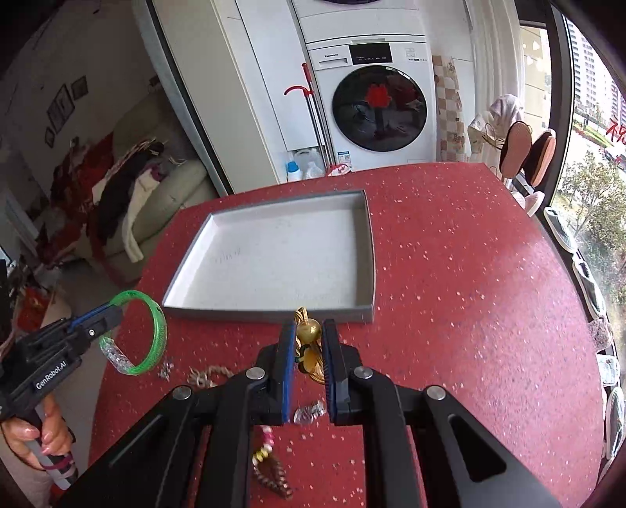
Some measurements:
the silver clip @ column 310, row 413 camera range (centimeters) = 20.2
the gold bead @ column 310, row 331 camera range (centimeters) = 11.4
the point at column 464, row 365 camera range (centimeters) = 19.2
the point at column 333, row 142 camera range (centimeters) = 117.8
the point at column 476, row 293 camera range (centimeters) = 23.7
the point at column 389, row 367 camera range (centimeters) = 21.7
